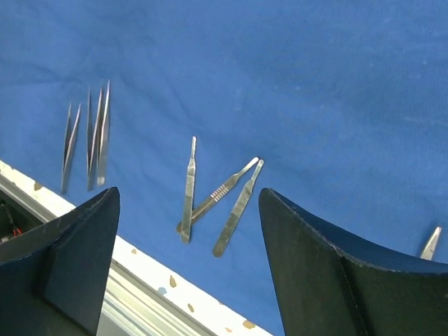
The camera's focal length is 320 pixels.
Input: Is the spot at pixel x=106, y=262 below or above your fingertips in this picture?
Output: below
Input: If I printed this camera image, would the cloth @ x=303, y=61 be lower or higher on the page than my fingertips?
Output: higher
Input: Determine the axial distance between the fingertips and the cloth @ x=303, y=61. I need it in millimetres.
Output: around 137 millimetres
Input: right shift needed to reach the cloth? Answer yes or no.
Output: yes
